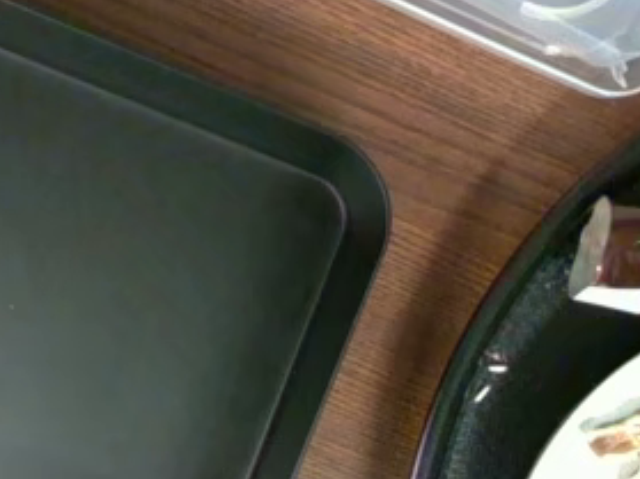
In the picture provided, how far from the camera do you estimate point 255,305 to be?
0.824 feet

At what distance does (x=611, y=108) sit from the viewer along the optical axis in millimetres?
259

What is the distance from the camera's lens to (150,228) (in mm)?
250

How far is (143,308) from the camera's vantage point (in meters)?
0.250

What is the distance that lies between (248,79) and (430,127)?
2.46 inches

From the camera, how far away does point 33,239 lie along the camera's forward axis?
24.9cm

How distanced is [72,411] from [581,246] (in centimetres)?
17.6

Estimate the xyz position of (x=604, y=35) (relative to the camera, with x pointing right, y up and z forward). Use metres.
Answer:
(0.098, 0.070, 0.251)

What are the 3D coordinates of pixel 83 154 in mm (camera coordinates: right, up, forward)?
(-75, 27, 249)

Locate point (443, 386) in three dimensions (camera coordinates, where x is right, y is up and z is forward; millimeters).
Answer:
(41, -48, 239)

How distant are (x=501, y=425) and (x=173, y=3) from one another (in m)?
0.179

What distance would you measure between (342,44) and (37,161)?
106mm

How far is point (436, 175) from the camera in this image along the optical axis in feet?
0.841

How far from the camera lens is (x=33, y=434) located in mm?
249

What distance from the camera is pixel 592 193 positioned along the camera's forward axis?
24.0 centimetres

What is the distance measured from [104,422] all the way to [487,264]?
0.457 feet

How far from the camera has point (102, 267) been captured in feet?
0.819
